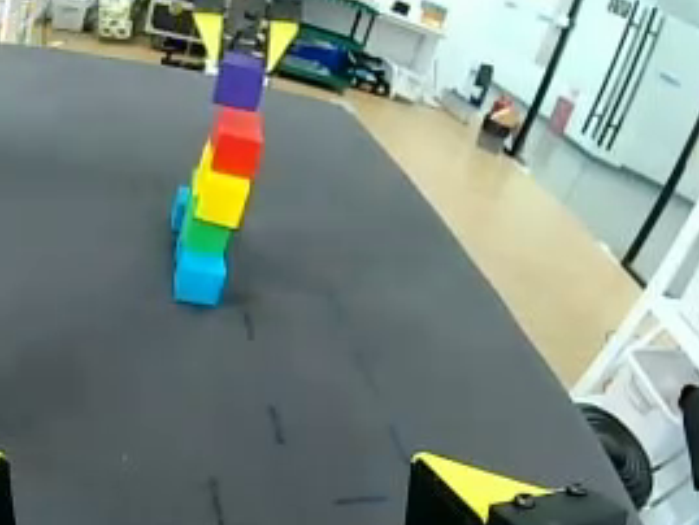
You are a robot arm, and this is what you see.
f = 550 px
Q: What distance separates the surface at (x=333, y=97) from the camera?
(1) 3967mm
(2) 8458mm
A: 1
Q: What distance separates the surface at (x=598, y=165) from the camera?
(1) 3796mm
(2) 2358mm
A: 1
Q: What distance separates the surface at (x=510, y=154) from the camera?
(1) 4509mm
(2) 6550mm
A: 1
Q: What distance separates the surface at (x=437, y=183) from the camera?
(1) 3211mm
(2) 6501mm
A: 1
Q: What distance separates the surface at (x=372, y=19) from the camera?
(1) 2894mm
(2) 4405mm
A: 2
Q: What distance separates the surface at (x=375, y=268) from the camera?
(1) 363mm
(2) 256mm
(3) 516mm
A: 3
